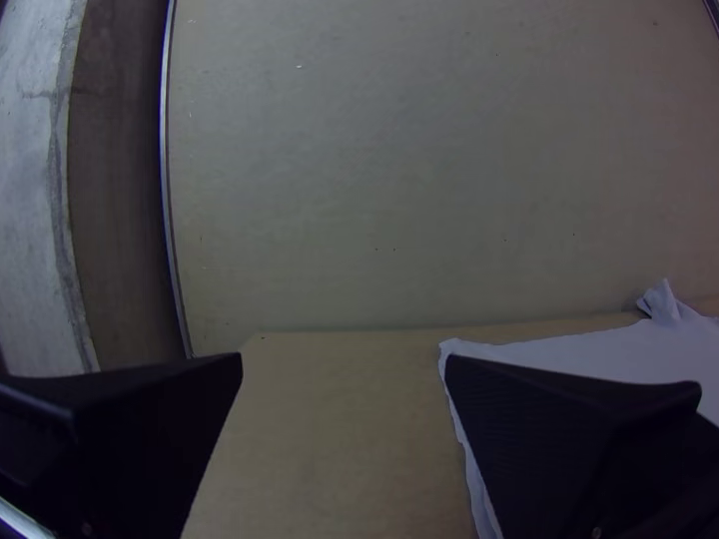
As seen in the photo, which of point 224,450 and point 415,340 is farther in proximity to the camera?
point 415,340

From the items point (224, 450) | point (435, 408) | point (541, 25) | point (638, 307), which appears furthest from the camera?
point (638, 307)

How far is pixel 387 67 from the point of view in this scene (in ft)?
1.672

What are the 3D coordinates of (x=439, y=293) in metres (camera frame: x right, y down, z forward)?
(0.136, 0.041, 0.574)

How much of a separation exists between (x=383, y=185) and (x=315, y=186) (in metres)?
0.113

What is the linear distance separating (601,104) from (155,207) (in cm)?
90.0

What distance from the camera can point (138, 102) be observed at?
51.5cm

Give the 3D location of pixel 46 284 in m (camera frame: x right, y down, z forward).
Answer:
(-0.505, 0.023, 0.387)

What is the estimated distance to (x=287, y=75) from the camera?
20.52 inches

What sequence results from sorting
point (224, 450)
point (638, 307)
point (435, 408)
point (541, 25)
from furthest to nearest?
point (638, 307) > point (541, 25) > point (435, 408) > point (224, 450)

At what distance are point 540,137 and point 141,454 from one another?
64.1 centimetres

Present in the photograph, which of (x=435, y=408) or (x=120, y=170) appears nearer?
(x=435, y=408)

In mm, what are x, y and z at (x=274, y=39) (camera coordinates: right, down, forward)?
(-148, -417, 507)

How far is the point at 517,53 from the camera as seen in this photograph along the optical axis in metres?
0.484

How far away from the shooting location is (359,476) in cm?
23.2

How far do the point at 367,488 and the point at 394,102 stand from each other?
0.535m

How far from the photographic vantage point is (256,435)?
28.9 centimetres

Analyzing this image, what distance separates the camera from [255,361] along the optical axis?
0.458m

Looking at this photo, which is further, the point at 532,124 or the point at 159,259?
the point at 159,259

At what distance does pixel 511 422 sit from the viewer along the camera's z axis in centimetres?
6.8

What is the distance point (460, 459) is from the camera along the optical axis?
24.2cm

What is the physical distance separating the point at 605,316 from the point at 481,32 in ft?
1.838

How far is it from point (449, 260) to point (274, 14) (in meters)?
0.554
